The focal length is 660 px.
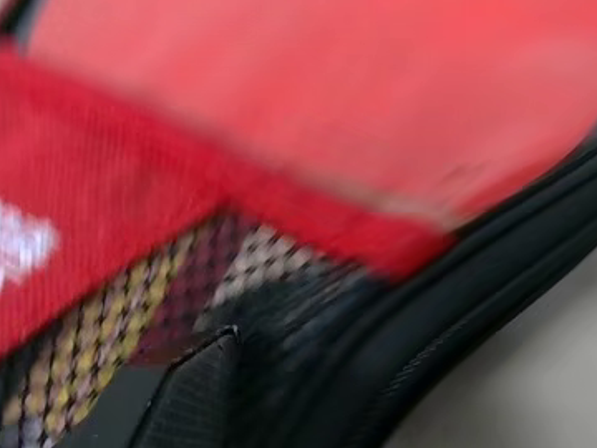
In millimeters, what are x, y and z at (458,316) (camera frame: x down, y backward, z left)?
(14, -98, -24)

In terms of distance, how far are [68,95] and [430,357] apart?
99 millimetres

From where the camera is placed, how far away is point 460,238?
0.324 ft

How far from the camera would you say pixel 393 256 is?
3.91 inches

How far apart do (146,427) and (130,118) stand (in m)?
0.085

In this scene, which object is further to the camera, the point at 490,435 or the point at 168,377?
the point at 490,435

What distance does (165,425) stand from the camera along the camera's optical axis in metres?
0.072

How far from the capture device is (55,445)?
6.8 cm

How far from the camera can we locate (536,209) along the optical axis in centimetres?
10.4

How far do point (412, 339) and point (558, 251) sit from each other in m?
0.031

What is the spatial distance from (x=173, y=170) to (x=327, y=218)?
0.038m

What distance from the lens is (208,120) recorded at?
137 millimetres

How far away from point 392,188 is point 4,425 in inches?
2.95

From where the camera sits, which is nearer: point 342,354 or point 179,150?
point 342,354

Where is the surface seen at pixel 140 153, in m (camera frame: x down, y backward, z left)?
(-0.013, -0.135, 0.031)

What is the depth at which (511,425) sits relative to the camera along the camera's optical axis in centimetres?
10.6

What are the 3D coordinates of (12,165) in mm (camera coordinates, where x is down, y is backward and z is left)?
(-12, -146, 59)

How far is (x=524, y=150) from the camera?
0.372 feet

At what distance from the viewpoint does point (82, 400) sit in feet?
0.361

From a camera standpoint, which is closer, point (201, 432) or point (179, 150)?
point (201, 432)
